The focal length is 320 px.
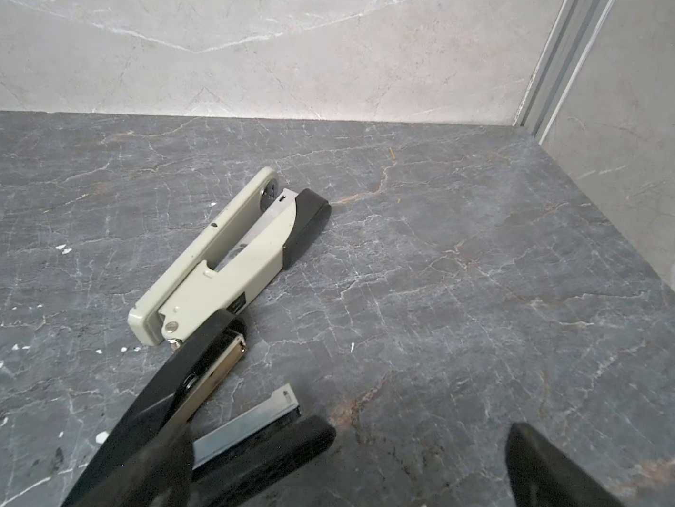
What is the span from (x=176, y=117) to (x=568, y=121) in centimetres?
49.5

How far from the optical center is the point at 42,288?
227 mm

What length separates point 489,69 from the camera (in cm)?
41.2

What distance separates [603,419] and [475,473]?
87 mm

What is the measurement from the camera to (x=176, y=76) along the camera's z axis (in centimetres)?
39.9

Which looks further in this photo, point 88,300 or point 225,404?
point 88,300

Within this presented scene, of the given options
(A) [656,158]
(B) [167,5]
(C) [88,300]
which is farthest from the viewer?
(B) [167,5]

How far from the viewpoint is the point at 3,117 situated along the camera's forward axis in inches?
14.78

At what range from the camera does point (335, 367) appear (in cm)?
19.3

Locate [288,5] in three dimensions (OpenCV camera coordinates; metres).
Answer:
(-0.053, -0.258, 0.359)

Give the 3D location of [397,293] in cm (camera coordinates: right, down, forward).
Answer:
(4.4, 2.8, 23.2)

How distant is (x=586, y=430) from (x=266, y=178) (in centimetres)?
26.0

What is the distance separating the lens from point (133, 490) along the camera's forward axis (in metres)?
0.06

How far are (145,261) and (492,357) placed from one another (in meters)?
0.25

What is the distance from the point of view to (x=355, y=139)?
0.38 m

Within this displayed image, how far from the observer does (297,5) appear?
0.36 metres

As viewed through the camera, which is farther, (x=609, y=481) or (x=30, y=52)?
(x=30, y=52)

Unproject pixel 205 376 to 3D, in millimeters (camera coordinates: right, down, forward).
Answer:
(-67, 59, 168)

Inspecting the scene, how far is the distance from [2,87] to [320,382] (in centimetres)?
50.9

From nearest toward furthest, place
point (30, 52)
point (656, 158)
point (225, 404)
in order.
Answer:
point (225, 404) < point (656, 158) < point (30, 52)

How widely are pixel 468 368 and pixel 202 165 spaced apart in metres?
0.30

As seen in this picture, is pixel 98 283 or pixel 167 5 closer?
pixel 98 283

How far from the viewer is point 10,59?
38.1 cm
